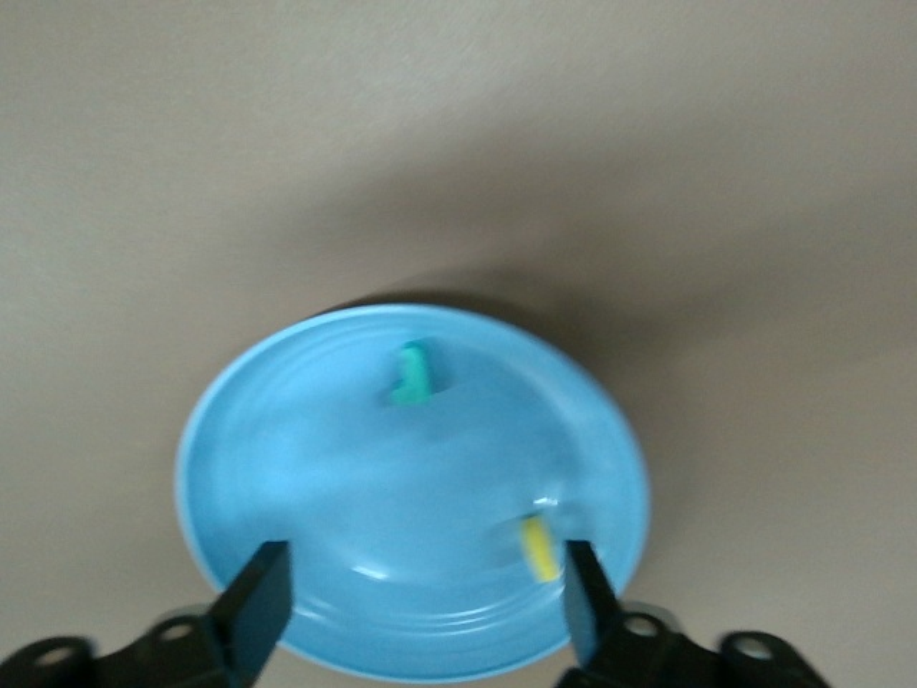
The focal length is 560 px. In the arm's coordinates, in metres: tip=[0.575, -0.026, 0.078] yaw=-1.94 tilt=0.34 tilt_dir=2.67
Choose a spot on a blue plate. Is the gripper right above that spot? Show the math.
Blue plate: pixel (390, 437)
Where the gripper would land: (444, 418)
Gap right in the picture ≈ -0.024 m
Gap up in the picture ≈ -0.009 m
Picture right, in the arm's axes = (cos(yaw), sin(yaw)) = (cos(-1.94), sin(-1.94)) = (-0.361, -0.933)
Picture up, in the arm's axes = (-sin(yaw), cos(yaw)) = (0.933, -0.361)
Move = gap right * picture right + gap up * picture up = -0.024 * (-0.361, -0.933) + (-0.009) * (0.933, -0.361) = (0.000, 0.026) m
Target = tip + move = (0.575, -0.026) + (0.000, 0.026) = (0.575, 0.000) m
Distance to move = sqrt(0.000^2 + 0.026^2) = 0.026 m
Lined up (within 0.02 m)? 0.026 >= 0.02, so no
